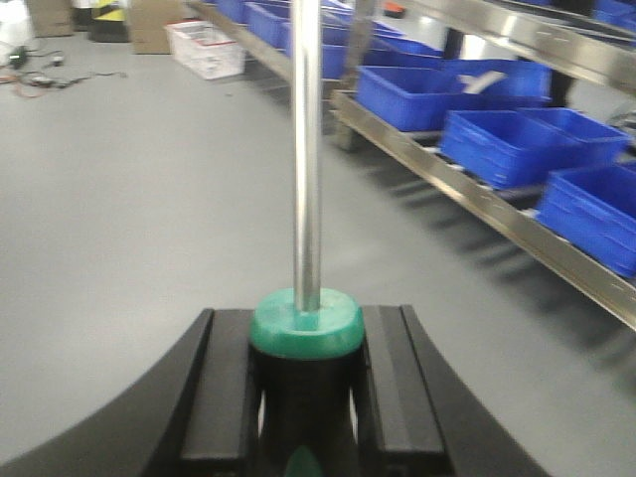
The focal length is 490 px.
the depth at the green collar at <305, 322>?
approx. 10 cm
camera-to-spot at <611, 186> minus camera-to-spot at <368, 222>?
approx. -32 cm
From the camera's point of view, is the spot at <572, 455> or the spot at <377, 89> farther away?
the spot at <377, 89>
